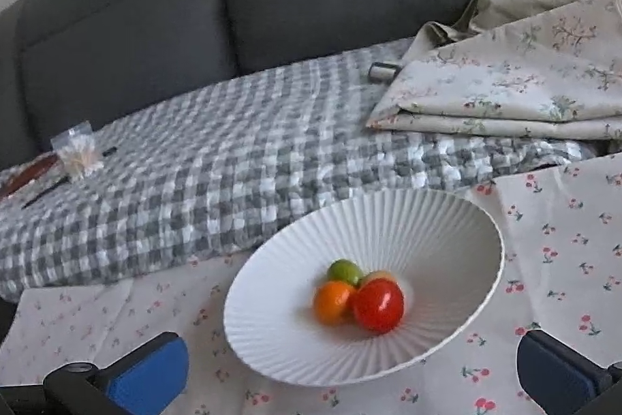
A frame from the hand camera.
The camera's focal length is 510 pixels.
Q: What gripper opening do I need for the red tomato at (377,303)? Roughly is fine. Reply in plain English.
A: A gripper closing on the red tomato at (377,303) needs an opening of about 4 cm.
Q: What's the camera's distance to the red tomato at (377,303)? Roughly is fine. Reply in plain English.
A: Along the camera's viewing axis, the red tomato at (377,303) is 35 cm out.
